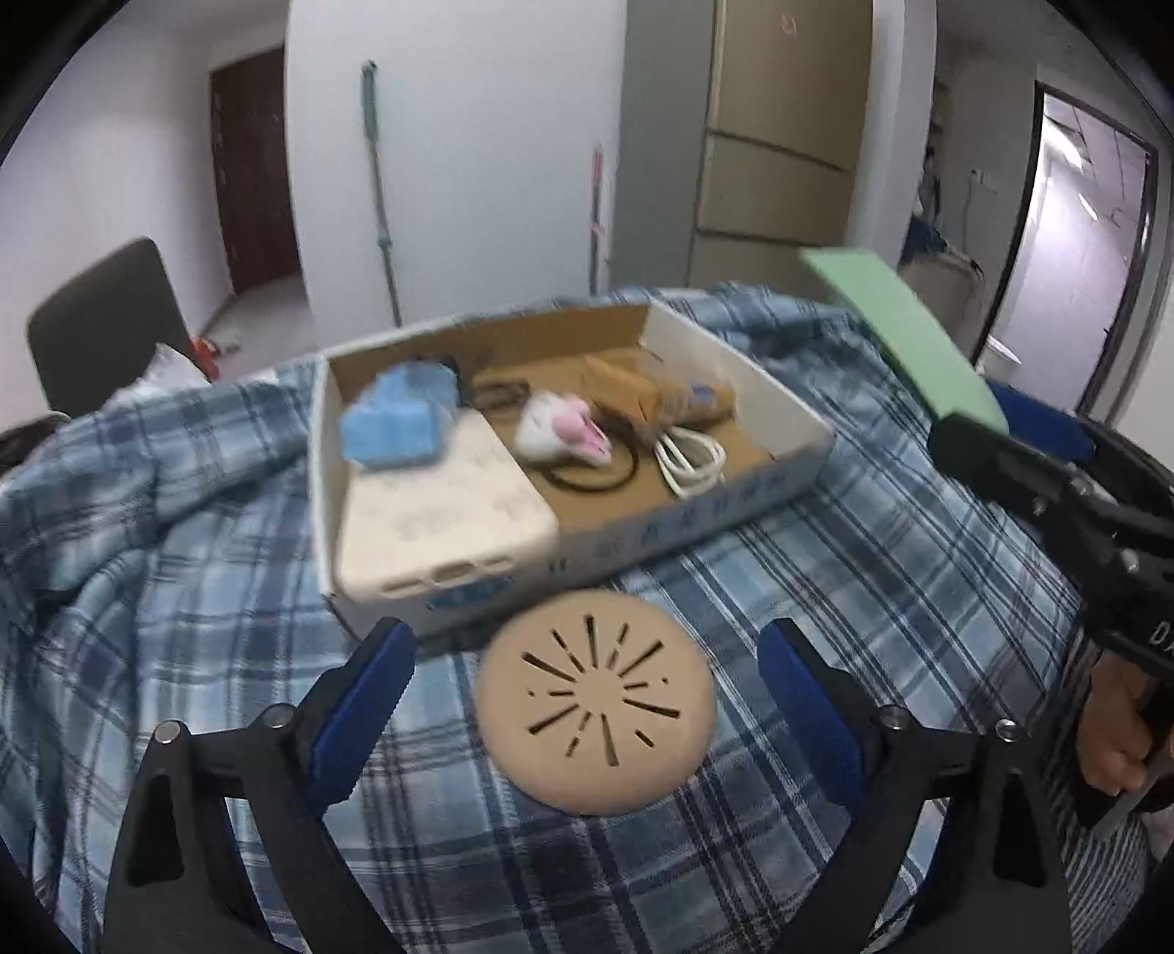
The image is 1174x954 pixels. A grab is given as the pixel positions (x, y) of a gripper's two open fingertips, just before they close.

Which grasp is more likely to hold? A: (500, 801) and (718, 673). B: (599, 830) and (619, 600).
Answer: A

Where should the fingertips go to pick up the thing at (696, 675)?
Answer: [[466, 747], [723, 710]]

